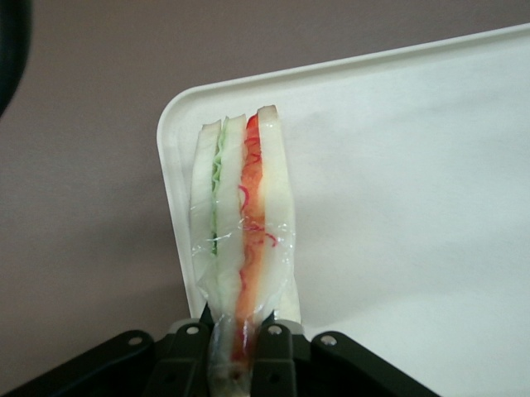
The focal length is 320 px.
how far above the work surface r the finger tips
The drop is 7.2 cm.
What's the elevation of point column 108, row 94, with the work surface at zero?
It's 0.0 cm up.
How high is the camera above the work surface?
The camera is at 22.8 cm.
